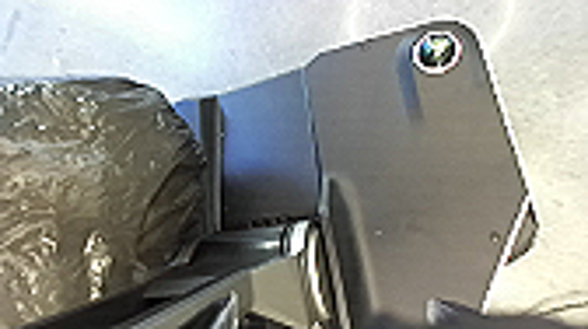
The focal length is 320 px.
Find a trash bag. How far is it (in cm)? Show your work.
Pixel: (103, 159)
Edges: (103, 78), (103, 295)
Size in the image = 295 − 78 = 217 px
Actual size ≈ 20.2 cm
Depth = focal length × actual size / size in the image = 320 × 20.2 / 217 = 29.8 cm
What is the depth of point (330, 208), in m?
0.405
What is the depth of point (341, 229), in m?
0.397
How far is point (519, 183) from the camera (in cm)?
34.6
